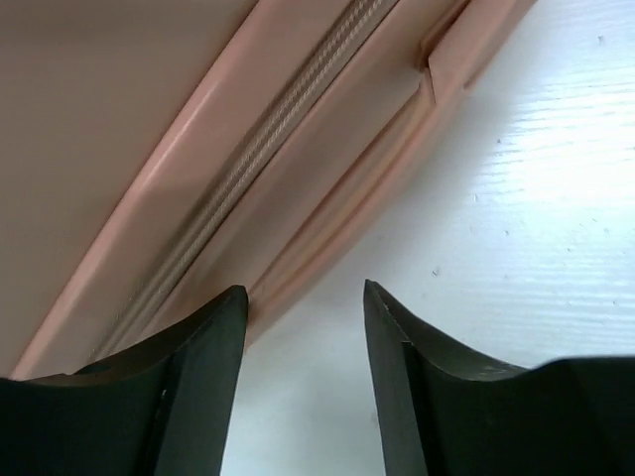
distance from the spot at pixel (302, 53) to the zipper located at (268, 138) is roughly 25 mm
The zipper located at (268, 138) has a depth from the camera of 113 mm.
The spot at pixel (302, 53) appears at a camera distance of 102 mm.
The spot at pixel (576, 115) sits 178 mm from the camera.
Looking through the camera, the spot at pixel (562, 60) is about 182 mm away.
